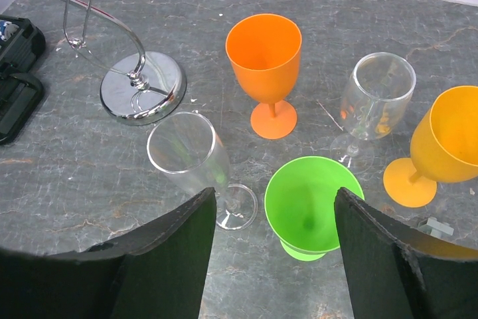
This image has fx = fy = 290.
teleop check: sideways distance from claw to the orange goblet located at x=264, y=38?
1.5 centimetres to the left

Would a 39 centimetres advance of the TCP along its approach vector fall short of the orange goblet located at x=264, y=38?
no

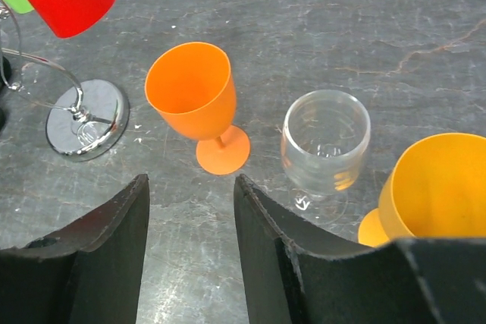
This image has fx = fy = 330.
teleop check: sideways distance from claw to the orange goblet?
0.3 centimetres to the left

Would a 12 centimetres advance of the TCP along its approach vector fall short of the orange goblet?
yes

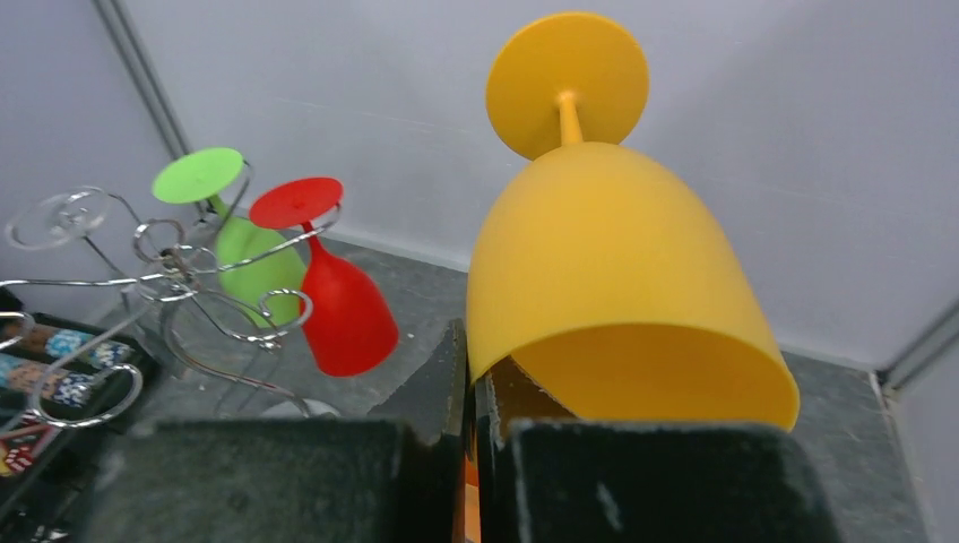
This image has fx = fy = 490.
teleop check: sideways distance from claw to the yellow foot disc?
4.3 centimetres to the right

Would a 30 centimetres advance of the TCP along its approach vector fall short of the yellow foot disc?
no

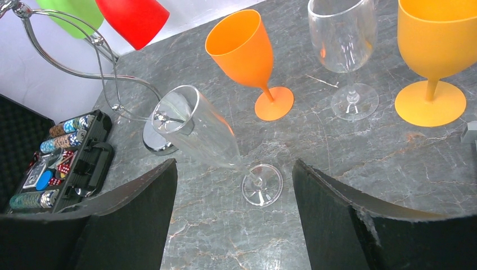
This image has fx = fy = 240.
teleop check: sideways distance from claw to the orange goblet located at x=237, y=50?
0.2 centimetres to the right

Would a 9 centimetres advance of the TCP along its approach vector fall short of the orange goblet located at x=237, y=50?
yes

